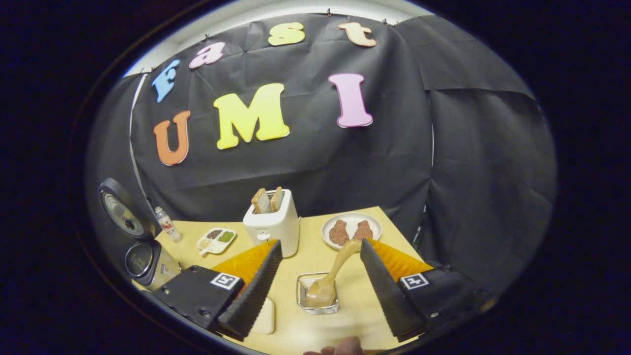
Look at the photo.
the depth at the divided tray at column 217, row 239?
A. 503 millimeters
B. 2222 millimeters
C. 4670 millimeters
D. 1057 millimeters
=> A
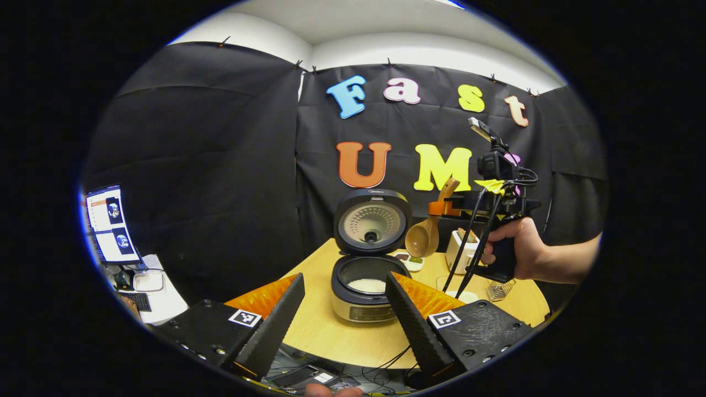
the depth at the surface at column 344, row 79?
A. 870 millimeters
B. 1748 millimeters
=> A
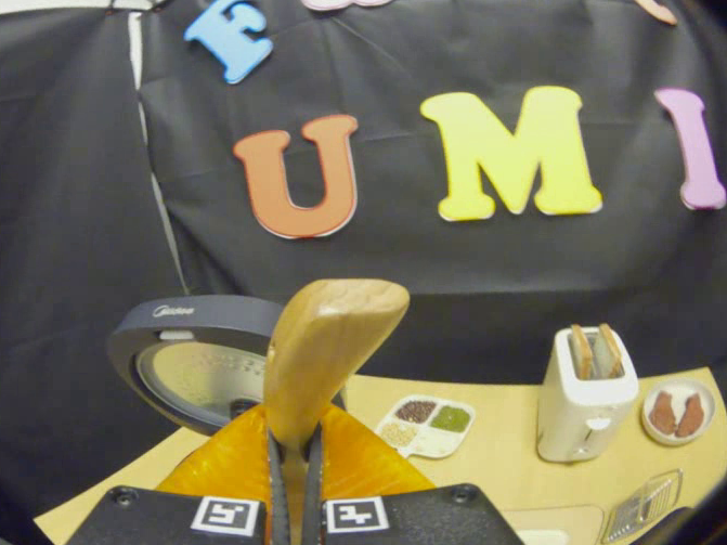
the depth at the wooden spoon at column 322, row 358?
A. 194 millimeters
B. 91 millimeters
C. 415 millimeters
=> B
